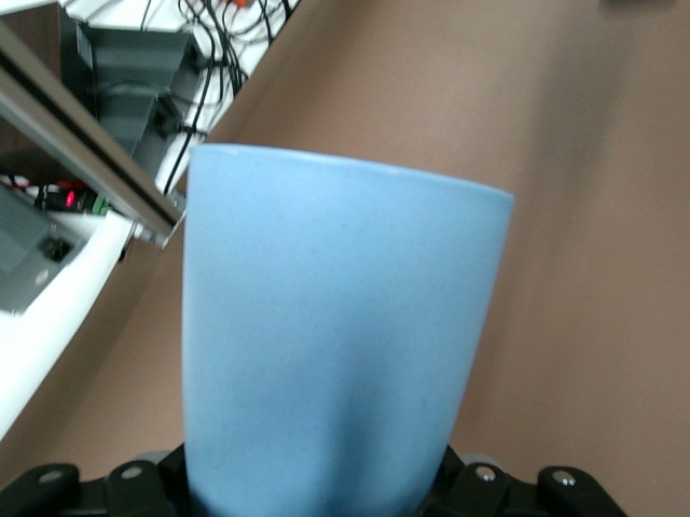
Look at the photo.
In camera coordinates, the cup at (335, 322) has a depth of 8cm.
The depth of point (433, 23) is 64cm.
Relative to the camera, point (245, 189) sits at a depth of 8cm.
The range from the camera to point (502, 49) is 61cm.
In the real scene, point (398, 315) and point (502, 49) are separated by 66cm, point to point.
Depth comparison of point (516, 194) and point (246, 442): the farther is point (516, 194).
